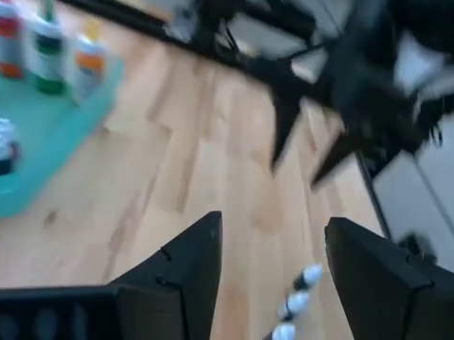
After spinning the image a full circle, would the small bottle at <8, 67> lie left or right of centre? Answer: Left.
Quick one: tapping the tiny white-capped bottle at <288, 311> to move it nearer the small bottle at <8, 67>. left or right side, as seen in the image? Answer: Right.
